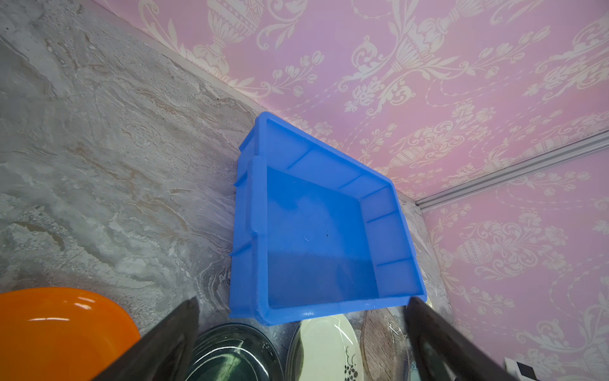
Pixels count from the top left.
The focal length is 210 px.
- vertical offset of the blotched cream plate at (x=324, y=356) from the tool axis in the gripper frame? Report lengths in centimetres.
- Down by 26.6 cm.
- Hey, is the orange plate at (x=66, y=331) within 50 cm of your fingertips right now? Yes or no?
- Yes.
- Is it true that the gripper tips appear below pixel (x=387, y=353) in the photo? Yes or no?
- No.
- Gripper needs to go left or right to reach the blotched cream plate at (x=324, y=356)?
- Right.
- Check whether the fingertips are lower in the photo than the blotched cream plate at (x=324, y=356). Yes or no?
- No.
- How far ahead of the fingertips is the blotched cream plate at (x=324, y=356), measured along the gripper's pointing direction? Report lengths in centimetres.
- Around 11.5 cm.
